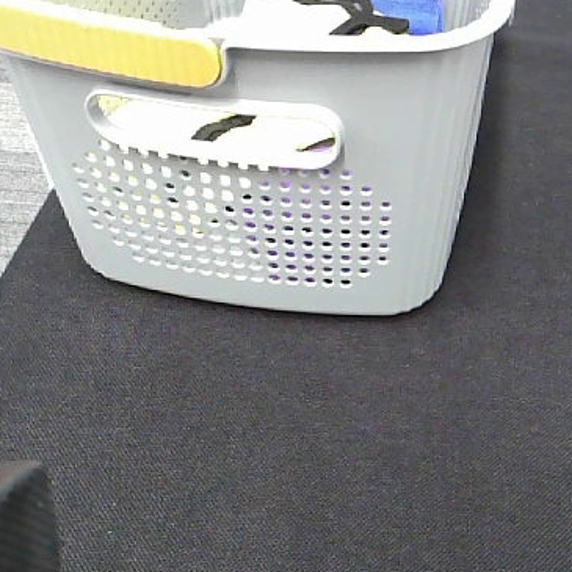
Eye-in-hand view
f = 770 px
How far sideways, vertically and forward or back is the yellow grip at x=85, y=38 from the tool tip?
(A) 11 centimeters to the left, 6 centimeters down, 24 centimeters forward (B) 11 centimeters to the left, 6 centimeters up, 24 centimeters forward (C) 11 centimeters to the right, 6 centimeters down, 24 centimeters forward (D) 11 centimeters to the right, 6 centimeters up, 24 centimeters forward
B
